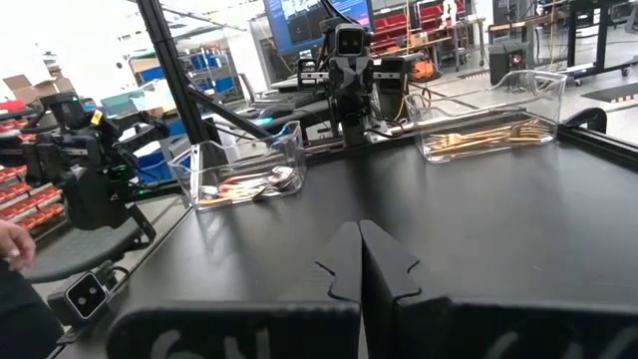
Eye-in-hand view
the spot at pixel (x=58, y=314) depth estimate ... 383 mm.
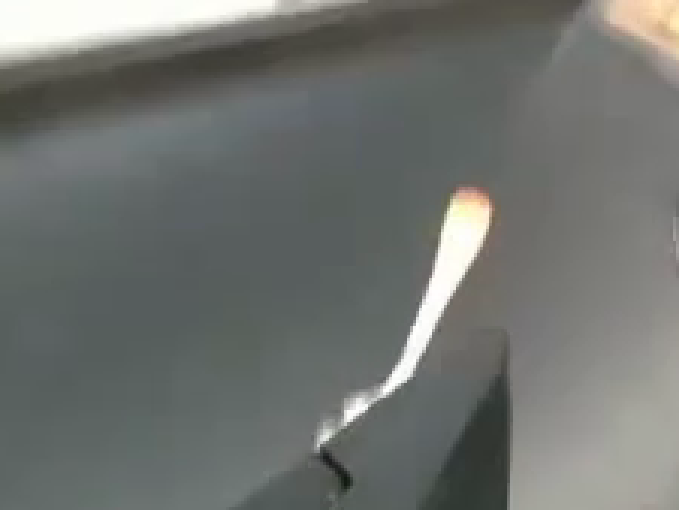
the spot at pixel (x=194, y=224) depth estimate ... 466 mm.
